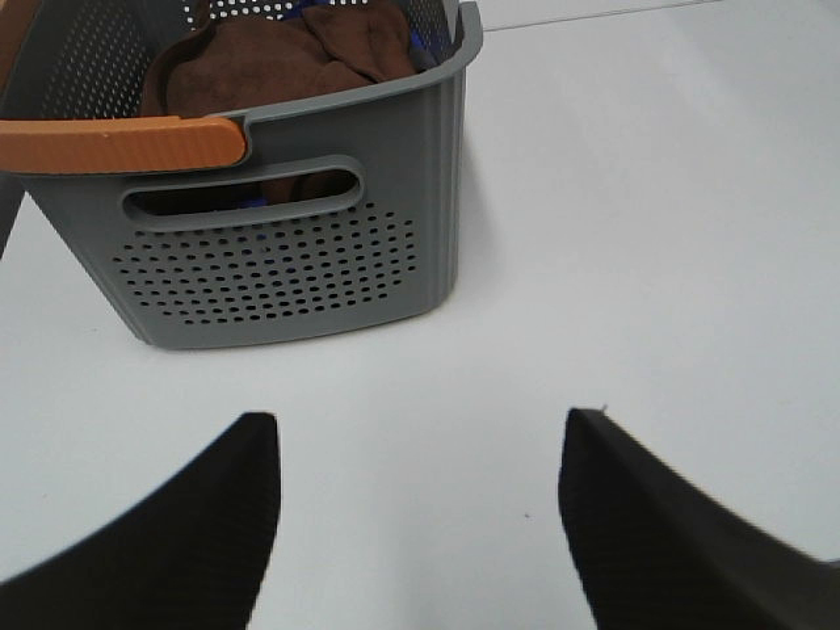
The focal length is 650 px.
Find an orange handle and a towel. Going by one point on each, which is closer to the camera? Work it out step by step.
Orange handle: at (118, 142), depth ≈ 28.8 cm
Towel: at (271, 59), depth ≈ 43.1 cm
Depths: 28.8 < 43.1
Answer: orange handle
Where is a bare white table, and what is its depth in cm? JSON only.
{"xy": [656, 263], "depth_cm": 47.1}
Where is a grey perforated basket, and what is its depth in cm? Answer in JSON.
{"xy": [289, 271], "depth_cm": 37.7}
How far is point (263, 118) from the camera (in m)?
0.290
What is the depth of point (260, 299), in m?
0.395
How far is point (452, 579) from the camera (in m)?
0.339
